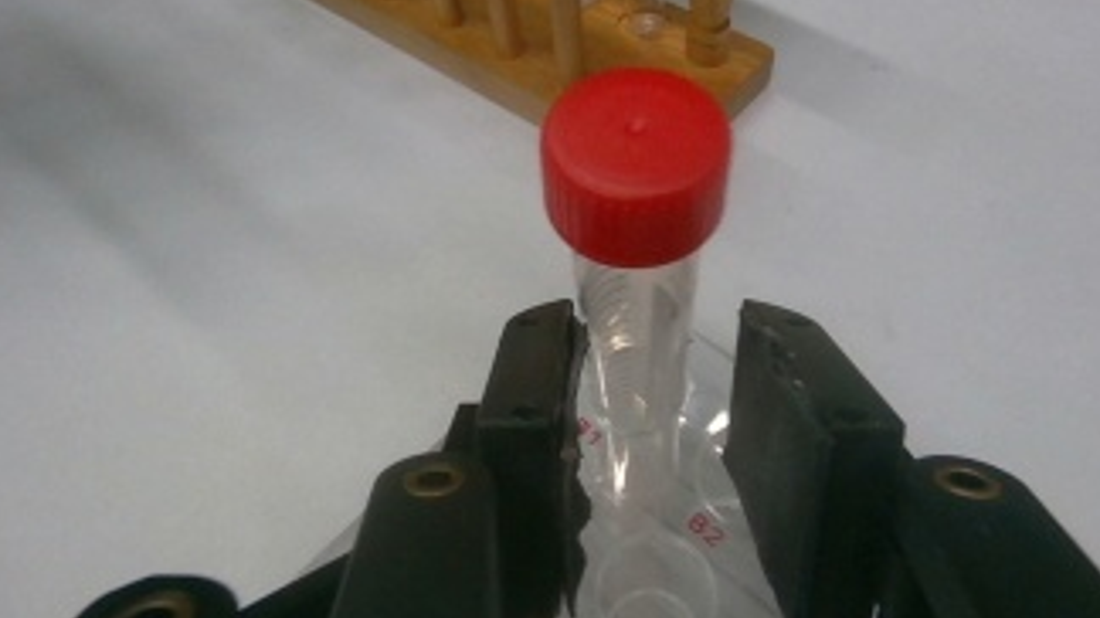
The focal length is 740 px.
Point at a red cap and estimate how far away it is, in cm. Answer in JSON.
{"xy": [636, 127], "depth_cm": 7.7}
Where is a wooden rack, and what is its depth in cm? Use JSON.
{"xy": [507, 32], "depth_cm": 24.8}
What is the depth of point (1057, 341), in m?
0.204
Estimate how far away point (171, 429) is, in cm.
20.5
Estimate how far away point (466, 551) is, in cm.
6.1
